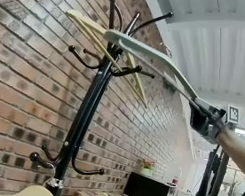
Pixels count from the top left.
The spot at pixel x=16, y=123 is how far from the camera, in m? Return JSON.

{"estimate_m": 0.466}

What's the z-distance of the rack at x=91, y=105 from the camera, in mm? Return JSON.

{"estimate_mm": 421}

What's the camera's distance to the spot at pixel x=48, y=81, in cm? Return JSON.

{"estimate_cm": 58.7}

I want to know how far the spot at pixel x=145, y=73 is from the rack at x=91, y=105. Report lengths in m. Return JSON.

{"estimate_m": 0.293}

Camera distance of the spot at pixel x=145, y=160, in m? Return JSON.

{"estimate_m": 1.374}

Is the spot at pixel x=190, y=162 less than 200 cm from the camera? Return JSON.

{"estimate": false}

